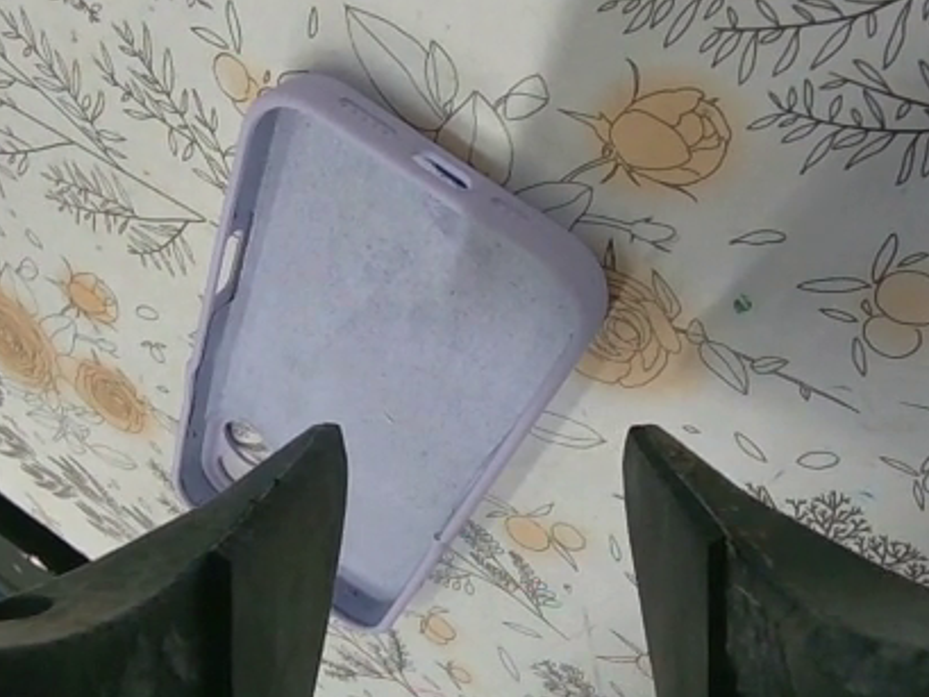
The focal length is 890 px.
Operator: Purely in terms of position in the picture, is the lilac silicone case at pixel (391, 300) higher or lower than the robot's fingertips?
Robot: higher
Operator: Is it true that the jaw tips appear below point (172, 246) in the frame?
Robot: yes
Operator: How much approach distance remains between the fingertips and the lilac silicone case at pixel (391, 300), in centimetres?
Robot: about 4.3 cm
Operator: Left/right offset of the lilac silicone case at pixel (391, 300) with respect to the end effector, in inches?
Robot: left by 0.7 in
